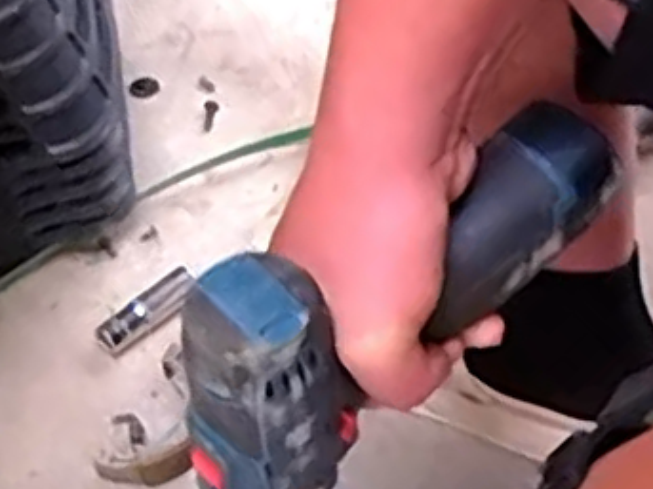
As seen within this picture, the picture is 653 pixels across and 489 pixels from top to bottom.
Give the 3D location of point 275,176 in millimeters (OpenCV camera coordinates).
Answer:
(-40, -54, 855)

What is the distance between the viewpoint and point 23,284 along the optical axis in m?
0.766

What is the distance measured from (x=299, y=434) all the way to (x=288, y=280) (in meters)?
0.060

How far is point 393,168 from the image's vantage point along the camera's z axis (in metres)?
0.363

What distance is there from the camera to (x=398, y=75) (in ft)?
1.157

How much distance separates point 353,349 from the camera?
0.371 m

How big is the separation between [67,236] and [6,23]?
17.1 cm

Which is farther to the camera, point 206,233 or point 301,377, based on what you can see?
point 206,233

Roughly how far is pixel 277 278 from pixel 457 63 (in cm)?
9.2

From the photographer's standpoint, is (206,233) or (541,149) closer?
(541,149)

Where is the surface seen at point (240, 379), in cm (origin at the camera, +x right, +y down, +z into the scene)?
(-2.7, 4.3, 34.5)

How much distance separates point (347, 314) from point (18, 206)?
0.420m

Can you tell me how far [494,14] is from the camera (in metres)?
0.360

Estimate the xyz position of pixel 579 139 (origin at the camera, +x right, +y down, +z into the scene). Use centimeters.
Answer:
(9.6, -4.0, 42.2)

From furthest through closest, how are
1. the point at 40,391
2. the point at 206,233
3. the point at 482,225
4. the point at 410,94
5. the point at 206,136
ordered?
1. the point at 206,136
2. the point at 206,233
3. the point at 40,391
4. the point at 482,225
5. the point at 410,94

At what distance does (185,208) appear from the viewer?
82.8 cm

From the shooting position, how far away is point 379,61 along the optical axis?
351mm

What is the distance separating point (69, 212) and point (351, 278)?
1.407ft

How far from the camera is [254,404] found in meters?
0.354

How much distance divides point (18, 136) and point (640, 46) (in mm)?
412

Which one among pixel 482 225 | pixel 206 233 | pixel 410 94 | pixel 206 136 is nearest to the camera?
pixel 410 94

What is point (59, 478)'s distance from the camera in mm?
648
